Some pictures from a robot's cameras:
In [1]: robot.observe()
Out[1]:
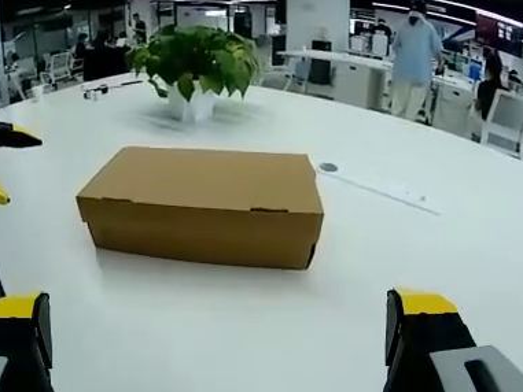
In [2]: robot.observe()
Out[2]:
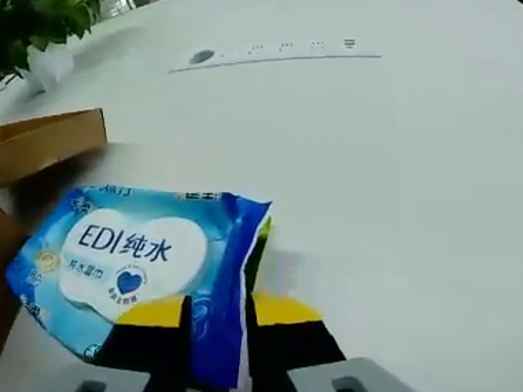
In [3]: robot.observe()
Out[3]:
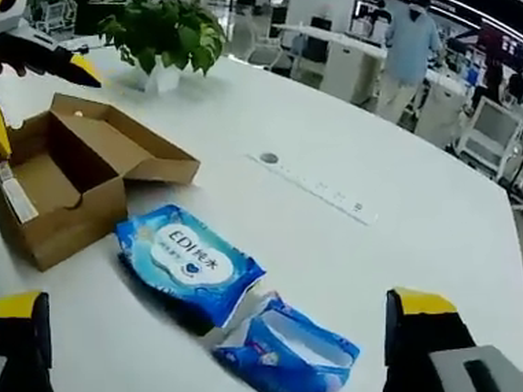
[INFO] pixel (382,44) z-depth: 4.3 m
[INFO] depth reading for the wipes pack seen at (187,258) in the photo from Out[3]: 0.3 m
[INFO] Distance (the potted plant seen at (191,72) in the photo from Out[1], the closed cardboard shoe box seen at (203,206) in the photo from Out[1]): 0.5 m
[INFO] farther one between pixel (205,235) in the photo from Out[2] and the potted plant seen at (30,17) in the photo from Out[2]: the potted plant seen at (30,17) in the photo from Out[2]
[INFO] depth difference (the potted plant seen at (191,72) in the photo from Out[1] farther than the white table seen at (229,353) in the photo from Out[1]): 0.4 m
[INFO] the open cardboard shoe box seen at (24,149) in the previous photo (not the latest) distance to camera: 0.2 m
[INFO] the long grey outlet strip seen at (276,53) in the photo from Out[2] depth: 0.3 m
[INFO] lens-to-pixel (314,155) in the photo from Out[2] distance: 0.2 m
